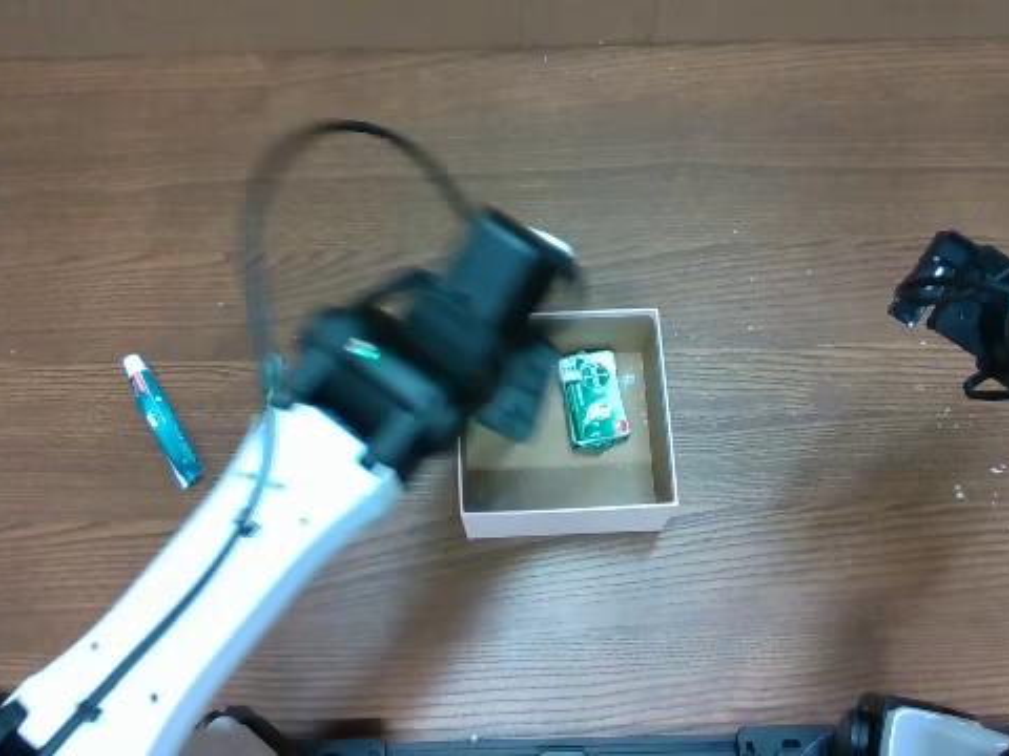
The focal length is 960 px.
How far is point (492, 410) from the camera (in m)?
0.618
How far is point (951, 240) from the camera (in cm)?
65.2
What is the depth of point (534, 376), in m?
0.612
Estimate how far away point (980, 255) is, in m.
0.632
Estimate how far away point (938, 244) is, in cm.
65.2
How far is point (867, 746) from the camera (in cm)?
70.1
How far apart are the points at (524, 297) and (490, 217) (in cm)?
4.8
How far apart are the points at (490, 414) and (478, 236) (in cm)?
16.3
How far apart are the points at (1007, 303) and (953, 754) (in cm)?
28.0
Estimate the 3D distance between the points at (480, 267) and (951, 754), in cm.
41.5
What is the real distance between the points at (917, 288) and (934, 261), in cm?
2.2
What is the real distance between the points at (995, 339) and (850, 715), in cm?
30.1
